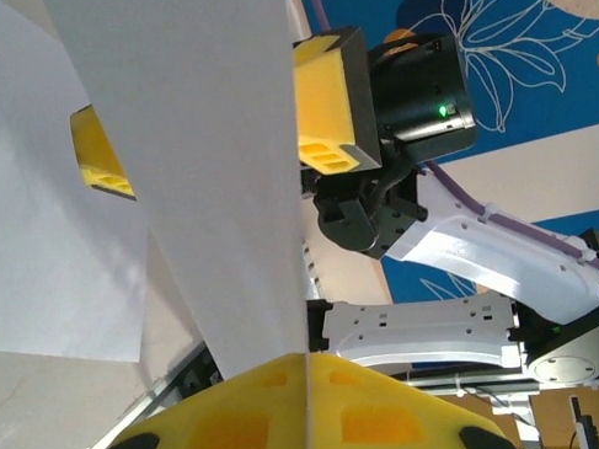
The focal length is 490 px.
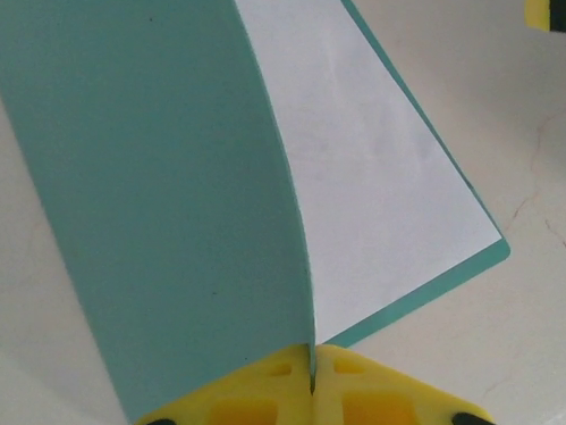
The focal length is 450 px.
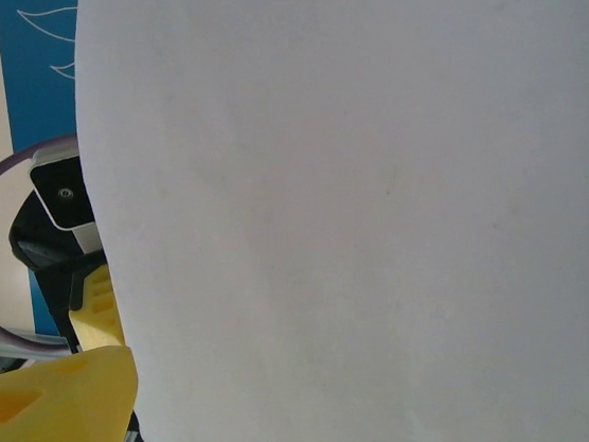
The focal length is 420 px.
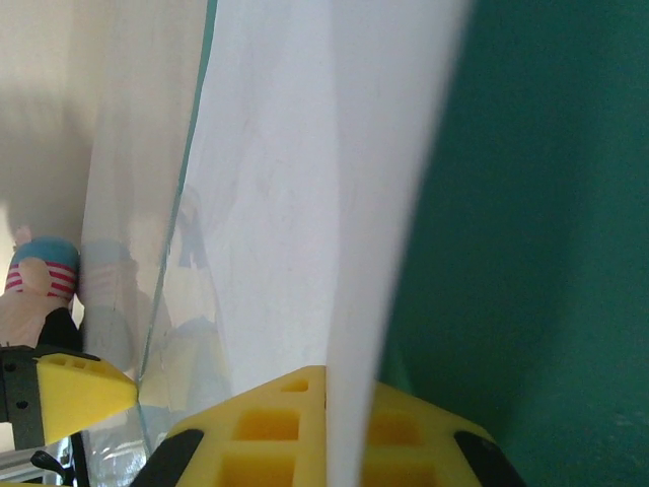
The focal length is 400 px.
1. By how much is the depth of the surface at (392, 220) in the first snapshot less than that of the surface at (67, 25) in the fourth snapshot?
92 millimetres
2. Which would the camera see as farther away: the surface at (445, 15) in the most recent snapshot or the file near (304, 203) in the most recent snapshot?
The file near (304, 203) in the most recent snapshot
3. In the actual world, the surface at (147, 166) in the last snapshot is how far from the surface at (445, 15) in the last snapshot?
236 millimetres
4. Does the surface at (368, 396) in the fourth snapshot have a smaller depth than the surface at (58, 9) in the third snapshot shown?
Yes
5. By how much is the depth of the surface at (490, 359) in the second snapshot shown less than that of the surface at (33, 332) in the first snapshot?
138 millimetres
